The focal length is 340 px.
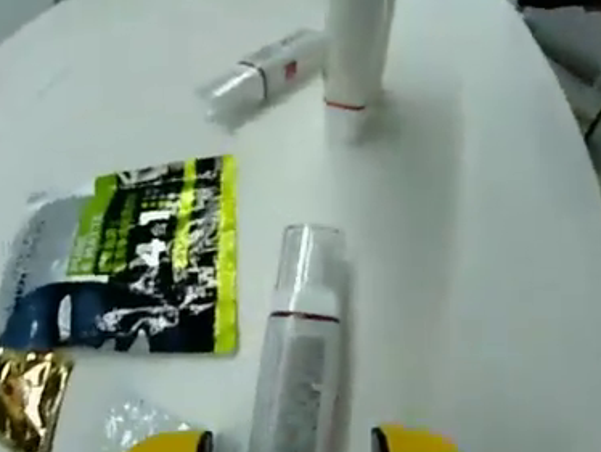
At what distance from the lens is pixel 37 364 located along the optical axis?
12.8 centimetres

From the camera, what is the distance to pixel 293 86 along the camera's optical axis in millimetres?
250

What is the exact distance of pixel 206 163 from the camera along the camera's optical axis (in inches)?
8.08

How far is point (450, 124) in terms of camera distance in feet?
0.773

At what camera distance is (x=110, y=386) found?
127mm

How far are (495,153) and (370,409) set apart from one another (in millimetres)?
199

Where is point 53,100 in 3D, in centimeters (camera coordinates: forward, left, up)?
(27.9, 25.8, 14.7)

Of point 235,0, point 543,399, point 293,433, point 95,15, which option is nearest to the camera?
point 293,433

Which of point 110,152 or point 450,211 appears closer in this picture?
point 450,211

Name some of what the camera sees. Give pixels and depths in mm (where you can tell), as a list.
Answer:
- tall white tube [352, 4]: 132 mm
- gold sachet [28, 404]: 115 mm
- small white bottle [267, 69]: 226 mm
- clear packet [139, 420]
- red band [307, 316]
- white table [492, 246]: 174 mm

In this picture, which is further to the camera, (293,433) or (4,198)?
(4,198)

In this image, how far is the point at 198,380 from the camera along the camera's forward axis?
132 mm

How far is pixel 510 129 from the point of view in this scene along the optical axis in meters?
0.241

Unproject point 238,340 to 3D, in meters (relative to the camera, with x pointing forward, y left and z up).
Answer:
(0.143, 0.027, -0.050)

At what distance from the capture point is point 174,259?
0.164m

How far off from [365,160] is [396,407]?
14.3 cm

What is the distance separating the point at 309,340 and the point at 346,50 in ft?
0.448

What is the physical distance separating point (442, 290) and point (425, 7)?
1.536 ft
